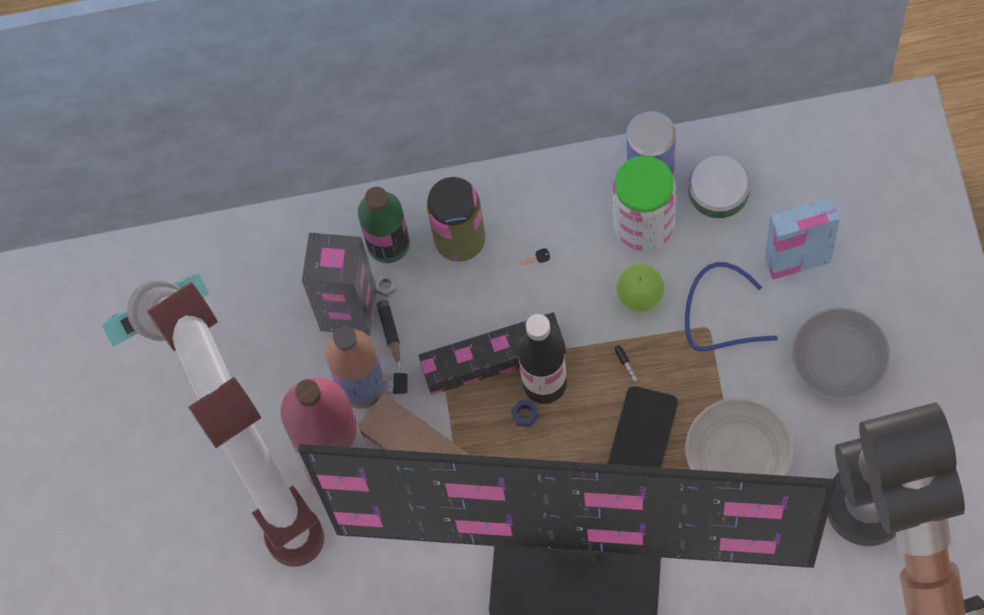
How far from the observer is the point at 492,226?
3394 mm

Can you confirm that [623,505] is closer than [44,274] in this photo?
Yes

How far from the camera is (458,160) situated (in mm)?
3815

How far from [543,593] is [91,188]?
3.241 ft

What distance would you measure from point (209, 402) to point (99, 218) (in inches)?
39.79

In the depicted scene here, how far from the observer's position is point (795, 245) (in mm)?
3242

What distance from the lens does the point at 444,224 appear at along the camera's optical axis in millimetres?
3256

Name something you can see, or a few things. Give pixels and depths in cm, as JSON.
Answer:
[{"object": "box", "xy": [339, 282], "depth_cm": 316.6}]

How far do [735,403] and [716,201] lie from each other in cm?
29.1

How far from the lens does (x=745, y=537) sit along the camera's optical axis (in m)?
2.966

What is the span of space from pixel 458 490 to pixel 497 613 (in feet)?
1.220

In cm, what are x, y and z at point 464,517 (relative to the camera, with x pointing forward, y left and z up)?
(299.0, 3.3, -25.7)

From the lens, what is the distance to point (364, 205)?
3.265m

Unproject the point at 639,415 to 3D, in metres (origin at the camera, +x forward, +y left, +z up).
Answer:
(3.278, -0.197, -0.145)

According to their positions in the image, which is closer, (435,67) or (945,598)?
(945,598)

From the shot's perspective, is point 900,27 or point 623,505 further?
point 900,27

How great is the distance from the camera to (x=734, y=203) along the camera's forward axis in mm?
3347

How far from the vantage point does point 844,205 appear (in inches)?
132.83
